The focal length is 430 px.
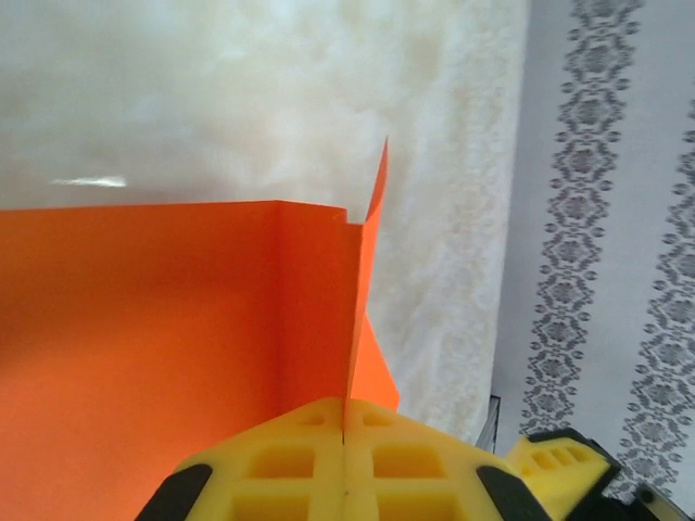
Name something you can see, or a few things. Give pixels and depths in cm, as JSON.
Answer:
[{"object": "paper plane", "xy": [163, 347], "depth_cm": 12.0}]

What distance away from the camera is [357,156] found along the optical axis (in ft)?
0.65

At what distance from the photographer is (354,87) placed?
18.6 centimetres

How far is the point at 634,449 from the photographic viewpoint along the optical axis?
60.1 cm

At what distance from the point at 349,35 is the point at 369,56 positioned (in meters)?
0.02

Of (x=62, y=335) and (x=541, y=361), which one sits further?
(x=541, y=361)

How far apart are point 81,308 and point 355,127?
135mm

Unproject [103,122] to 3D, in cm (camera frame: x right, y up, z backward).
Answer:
(-5.4, 3.3, -9.7)

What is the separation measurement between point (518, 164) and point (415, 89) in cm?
39.1

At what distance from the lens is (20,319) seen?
8.9 centimetres

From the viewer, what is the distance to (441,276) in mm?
331

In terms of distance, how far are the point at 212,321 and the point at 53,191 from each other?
0.191ft

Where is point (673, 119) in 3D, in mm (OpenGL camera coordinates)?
(382, 165, -484)

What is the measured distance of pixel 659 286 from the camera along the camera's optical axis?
53.3 cm

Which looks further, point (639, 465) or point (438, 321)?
point (639, 465)

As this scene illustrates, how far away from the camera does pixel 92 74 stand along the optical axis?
0.307 ft

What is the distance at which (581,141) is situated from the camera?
0.53 meters

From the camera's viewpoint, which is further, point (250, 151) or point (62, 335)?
point (250, 151)
